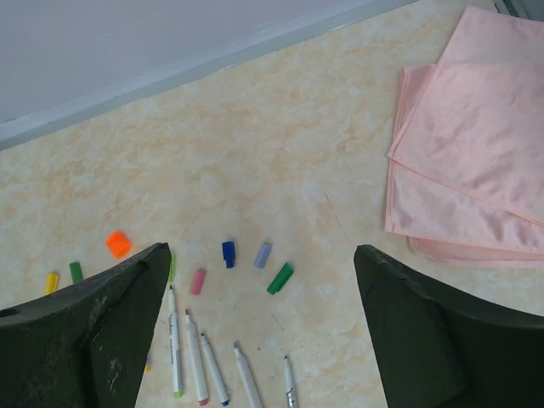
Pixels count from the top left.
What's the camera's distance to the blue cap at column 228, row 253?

425 mm.

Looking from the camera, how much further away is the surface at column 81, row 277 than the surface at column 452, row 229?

100 mm.

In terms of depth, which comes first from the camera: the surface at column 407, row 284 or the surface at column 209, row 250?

The surface at column 407, row 284.

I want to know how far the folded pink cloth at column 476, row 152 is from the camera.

387 mm.

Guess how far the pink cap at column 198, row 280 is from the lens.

429 mm.

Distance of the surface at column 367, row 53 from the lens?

456 mm.

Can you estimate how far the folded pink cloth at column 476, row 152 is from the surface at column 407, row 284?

361 mm.

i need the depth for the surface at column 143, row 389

417 mm.

